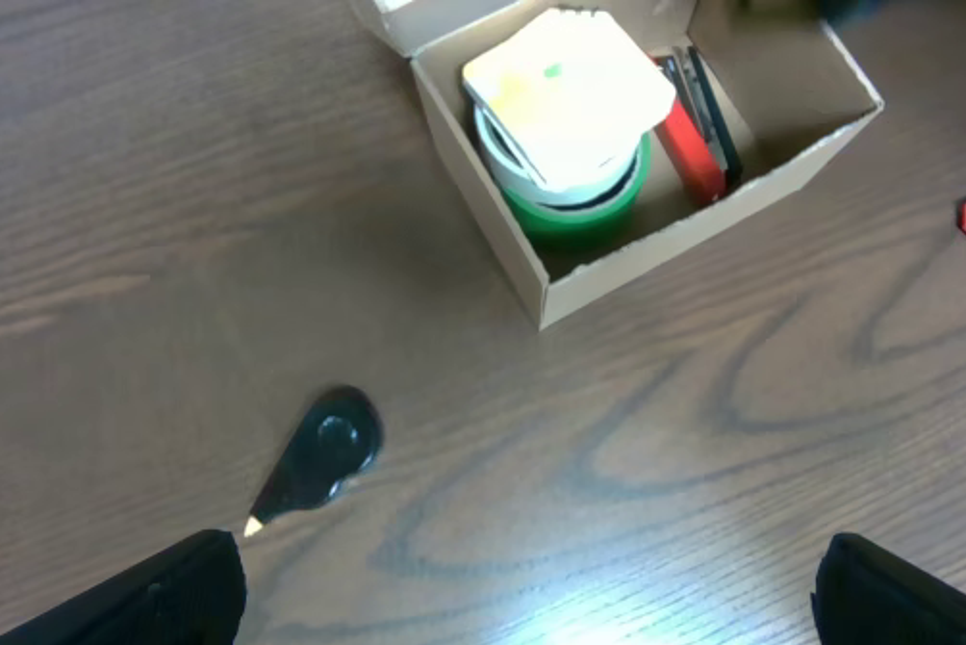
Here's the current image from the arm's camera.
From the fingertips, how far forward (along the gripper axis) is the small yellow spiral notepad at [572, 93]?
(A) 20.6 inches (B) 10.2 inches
(B)
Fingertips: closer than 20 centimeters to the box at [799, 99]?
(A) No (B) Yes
(A)
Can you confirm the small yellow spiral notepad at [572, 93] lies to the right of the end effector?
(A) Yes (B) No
(A)
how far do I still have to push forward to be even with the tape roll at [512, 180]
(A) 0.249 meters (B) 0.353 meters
(A)
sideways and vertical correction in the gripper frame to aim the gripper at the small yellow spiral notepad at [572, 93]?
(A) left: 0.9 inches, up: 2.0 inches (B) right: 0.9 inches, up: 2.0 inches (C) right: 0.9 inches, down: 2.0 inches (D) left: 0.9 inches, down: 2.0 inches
(B)
